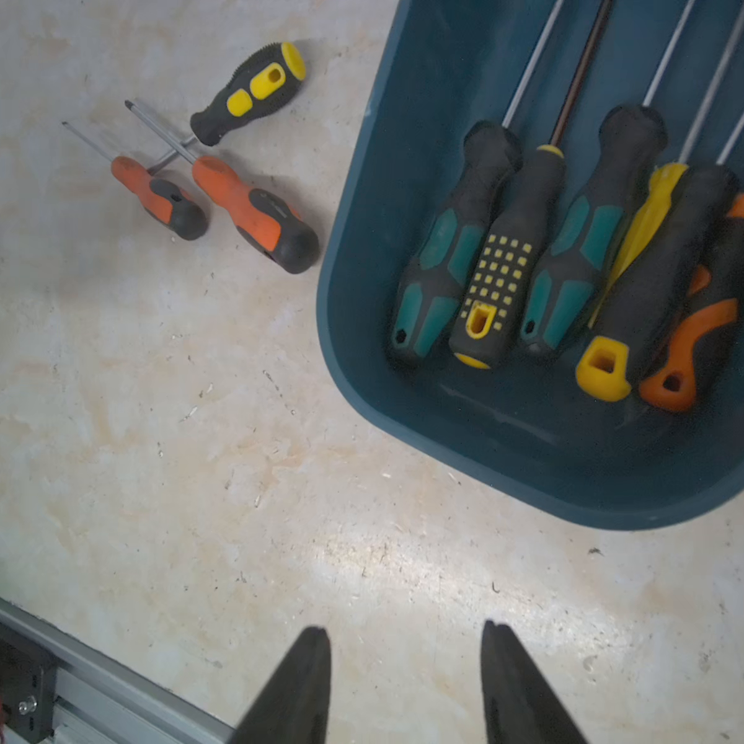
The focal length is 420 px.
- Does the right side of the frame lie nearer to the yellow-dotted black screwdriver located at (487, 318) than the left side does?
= yes
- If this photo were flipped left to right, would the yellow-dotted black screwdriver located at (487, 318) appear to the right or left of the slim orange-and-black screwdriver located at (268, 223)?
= left
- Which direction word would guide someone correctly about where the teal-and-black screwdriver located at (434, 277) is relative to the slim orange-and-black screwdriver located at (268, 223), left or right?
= right
